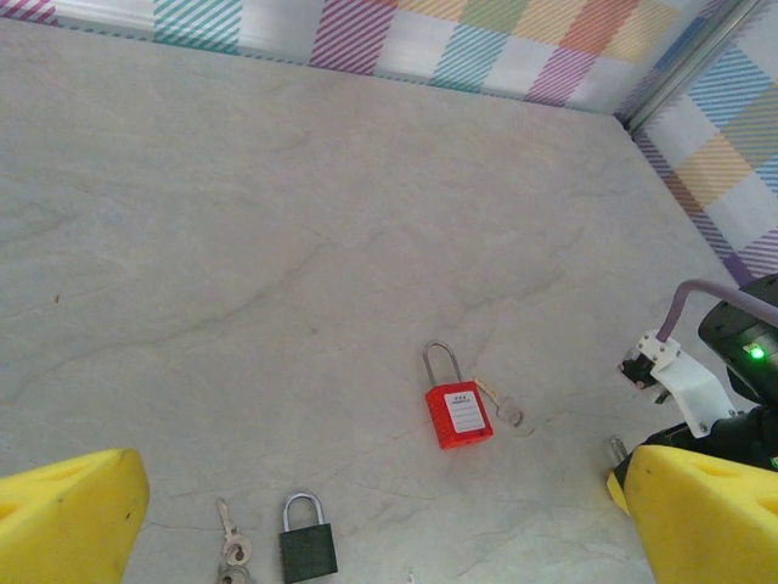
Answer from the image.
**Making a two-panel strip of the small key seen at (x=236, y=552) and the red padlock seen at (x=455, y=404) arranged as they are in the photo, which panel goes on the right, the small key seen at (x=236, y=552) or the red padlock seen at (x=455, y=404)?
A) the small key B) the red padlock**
B)

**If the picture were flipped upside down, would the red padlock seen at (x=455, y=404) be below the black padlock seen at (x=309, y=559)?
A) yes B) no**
A)

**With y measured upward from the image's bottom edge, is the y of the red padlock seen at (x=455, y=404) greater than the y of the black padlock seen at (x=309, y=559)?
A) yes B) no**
A)

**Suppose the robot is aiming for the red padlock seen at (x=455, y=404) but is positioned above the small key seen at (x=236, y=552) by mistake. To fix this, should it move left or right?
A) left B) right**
B)

